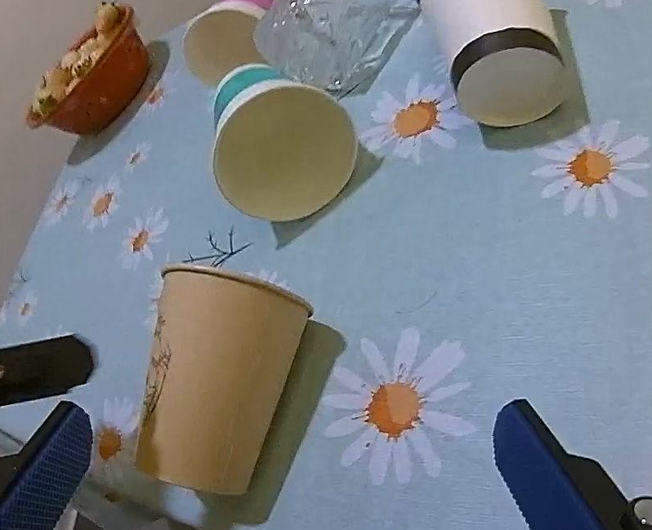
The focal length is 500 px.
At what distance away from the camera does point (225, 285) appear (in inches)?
7.46

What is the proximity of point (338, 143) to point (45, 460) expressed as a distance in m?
0.21

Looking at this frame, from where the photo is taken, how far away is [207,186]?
0.35m

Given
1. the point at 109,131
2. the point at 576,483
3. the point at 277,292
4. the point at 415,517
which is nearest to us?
the point at 576,483

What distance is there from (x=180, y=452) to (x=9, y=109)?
0.81 m

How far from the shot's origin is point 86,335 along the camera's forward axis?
346 mm

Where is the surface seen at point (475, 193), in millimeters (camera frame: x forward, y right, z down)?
(224, 69, -33)

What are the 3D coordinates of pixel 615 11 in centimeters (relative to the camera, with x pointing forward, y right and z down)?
(22.3, 16.7, -14.3)

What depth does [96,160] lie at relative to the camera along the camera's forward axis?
49.6 cm

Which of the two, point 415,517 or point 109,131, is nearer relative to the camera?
point 415,517

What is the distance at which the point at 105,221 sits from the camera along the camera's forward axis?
1.350ft

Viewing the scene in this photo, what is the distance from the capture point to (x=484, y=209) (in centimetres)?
21.8

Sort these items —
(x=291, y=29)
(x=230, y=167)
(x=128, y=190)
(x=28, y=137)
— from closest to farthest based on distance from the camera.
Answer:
(x=230, y=167)
(x=291, y=29)
(x=128, y=190)
(x=28, y=137)

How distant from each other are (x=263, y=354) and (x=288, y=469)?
5.7cm

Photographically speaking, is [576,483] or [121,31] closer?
[576,483]

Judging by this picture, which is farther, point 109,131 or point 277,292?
point 109,131

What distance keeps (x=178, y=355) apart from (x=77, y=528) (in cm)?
83.1

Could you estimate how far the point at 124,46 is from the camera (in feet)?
1.58

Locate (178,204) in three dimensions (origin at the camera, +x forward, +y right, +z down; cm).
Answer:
(35.7, -10.8, -4.5)

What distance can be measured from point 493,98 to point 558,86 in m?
0.03

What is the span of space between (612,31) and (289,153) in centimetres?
19.1

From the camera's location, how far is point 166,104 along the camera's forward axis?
46.1cm

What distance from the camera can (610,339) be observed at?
0.16m
